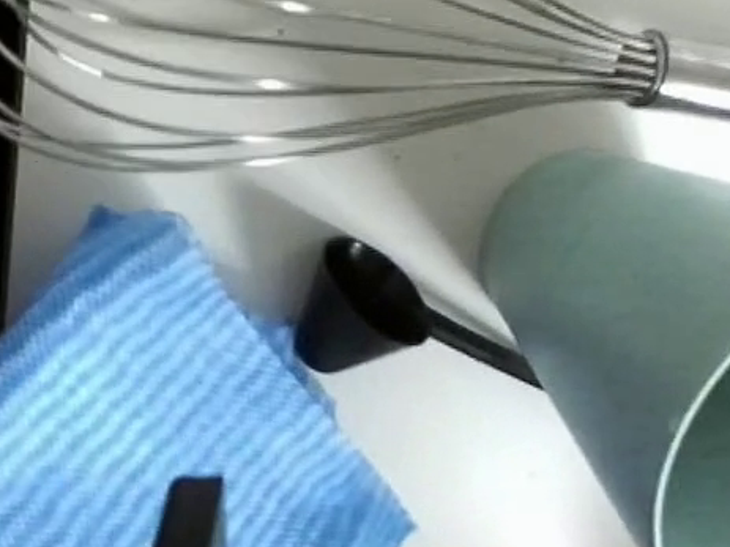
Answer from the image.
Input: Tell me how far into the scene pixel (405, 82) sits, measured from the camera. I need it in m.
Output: 0.297
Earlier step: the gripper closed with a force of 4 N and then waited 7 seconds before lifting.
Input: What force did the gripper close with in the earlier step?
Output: The gripper closed with a force of 4 N.
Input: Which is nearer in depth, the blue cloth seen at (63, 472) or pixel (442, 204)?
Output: blue cloth seen at (63, 472)
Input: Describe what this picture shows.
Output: A wire whisk, a blue striped cloth, a small black scoop and a pale green cylindrical container lie on a white surface.
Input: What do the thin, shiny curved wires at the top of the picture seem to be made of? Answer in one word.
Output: Metal
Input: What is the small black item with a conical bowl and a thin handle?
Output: A measuring scoop
